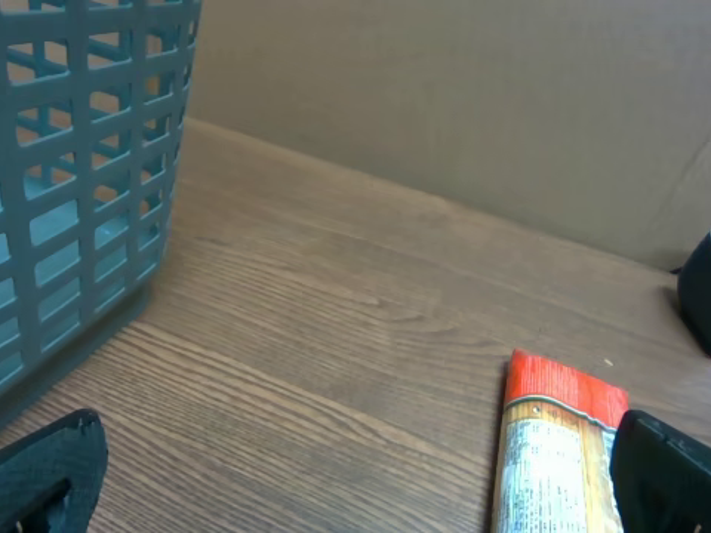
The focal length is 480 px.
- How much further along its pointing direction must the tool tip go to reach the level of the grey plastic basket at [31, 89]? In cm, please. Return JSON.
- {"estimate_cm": 11.0}
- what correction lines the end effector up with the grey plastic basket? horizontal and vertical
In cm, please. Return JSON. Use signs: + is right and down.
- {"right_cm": -11.3, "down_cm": -5.5}
